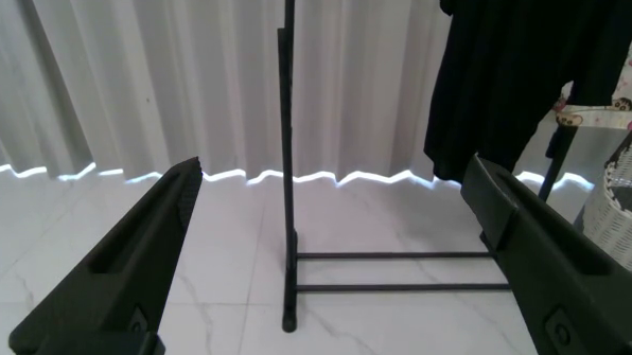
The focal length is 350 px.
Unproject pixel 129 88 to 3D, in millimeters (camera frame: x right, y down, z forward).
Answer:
(-733, -350, 1317)

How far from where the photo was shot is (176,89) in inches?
52.98

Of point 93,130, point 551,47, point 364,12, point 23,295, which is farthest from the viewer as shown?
point 93,130

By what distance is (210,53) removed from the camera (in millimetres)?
1273

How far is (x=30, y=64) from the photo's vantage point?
49.92 inches

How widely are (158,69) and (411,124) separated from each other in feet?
3.47

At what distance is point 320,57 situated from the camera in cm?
131.2

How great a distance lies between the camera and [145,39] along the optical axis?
121.4 centimetres

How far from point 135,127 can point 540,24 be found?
140.2 cm

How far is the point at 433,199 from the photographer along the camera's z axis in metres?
1.49

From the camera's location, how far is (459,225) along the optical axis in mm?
1364

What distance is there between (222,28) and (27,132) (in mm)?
987

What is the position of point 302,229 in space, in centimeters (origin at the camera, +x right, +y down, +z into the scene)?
(-5.2, 19.9, 130.5)

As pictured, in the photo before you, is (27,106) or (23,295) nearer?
(23,295)

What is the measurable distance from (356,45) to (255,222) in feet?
2.55

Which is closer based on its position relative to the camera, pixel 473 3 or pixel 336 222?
pixel 473 3

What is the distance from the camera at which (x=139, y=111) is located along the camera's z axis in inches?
53.88

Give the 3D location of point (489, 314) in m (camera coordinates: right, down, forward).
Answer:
(0.510, 0.404, 1.021)

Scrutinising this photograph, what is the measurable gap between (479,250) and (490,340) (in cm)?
36.7

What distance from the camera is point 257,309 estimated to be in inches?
39.36

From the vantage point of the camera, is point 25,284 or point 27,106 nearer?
point 25,284

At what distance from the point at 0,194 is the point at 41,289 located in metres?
0.66

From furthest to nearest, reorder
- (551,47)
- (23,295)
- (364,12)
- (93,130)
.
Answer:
(93,130) > (364,12) > (23,295) > (551,47)
